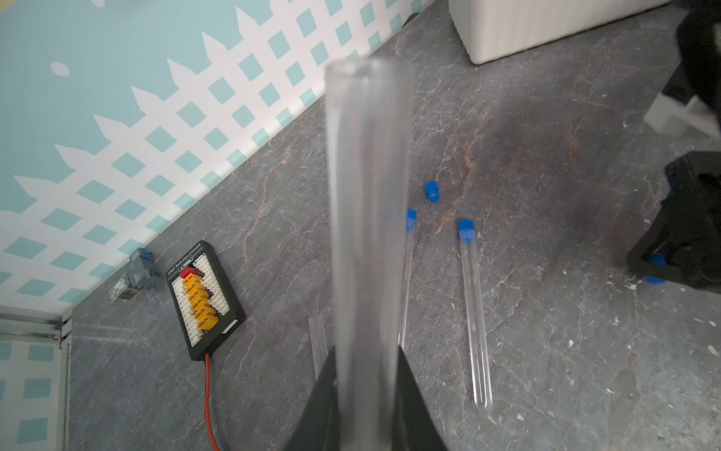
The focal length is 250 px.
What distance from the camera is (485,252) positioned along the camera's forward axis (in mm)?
264

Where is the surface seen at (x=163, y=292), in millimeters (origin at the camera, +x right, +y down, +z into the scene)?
(-298, 103, 372)

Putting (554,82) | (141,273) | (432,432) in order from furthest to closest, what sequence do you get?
(141,273)
(554,82)
(432,432)

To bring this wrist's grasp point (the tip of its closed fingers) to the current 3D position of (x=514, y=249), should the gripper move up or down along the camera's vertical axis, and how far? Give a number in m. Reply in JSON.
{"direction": "up", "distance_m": 0.021}

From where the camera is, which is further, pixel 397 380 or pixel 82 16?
pixel 82 16

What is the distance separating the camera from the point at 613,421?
184mm

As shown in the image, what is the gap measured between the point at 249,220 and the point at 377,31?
0.445 meters

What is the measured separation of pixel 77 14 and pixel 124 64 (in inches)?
2.11

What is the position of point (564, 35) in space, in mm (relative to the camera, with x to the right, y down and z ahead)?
(283, -243, 357)

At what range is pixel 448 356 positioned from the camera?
0.232 metres

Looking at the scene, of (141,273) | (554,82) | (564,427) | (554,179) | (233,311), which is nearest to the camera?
(564,427)

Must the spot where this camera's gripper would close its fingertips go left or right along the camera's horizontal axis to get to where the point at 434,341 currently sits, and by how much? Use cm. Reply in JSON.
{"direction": "right", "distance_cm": 6.7}

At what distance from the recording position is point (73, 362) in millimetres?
362

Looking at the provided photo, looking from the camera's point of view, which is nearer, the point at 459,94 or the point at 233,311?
the point at 233,311

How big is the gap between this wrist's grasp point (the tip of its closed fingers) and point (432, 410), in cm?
17.2

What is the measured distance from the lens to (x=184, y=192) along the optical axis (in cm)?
46.7

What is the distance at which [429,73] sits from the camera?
1.370 ft

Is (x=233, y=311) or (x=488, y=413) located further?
(x=233, y=311)

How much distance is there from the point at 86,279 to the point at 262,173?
14.28 inches

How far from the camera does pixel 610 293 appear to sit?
0.715 ft

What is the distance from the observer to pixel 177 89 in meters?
0.380

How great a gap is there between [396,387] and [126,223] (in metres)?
0.559

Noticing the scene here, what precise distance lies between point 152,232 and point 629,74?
764 millimetres

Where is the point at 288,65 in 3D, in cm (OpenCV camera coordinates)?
(-13.9, -25.9, 45.7)

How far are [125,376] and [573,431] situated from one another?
48.8 centimetres

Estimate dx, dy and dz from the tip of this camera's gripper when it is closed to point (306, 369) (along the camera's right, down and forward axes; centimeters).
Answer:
(-6.1, 9.8, 17.0)

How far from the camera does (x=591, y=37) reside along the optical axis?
0.351 metres
